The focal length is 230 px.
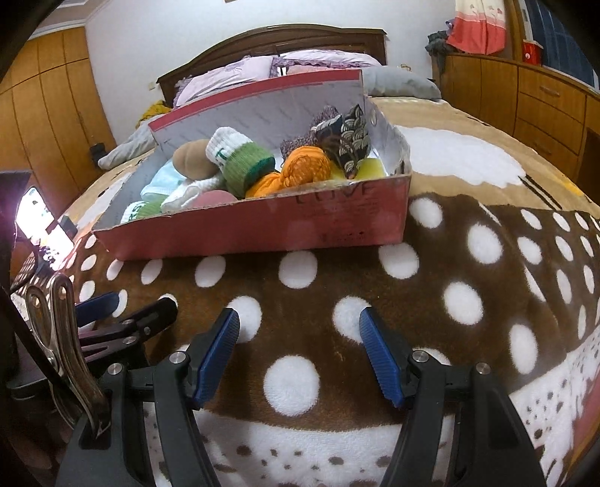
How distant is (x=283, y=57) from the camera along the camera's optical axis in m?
1.099

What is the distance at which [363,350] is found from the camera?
101 mm

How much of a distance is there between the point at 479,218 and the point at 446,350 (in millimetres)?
108

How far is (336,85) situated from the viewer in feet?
0.628

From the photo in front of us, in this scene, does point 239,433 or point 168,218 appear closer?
point 239,433

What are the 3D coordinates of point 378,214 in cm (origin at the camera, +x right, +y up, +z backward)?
(4.5, 2.1, -12.5)

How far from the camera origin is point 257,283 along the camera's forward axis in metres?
0.144

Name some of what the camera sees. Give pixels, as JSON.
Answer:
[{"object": "phone", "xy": [38, 217]}]

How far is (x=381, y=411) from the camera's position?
0.255ft

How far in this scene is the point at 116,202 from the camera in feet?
0.629

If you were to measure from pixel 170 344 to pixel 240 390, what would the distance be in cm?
5.9

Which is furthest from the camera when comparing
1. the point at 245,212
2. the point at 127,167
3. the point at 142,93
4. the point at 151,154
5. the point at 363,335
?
the point at 142,93

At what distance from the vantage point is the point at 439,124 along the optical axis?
0.349 meters

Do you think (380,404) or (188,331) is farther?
(188,331)

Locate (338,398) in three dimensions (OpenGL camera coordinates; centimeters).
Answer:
(1.7, -6.5, -8.7)

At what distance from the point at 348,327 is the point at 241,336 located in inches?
2.30

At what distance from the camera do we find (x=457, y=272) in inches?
4.60

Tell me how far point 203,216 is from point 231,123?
171mm
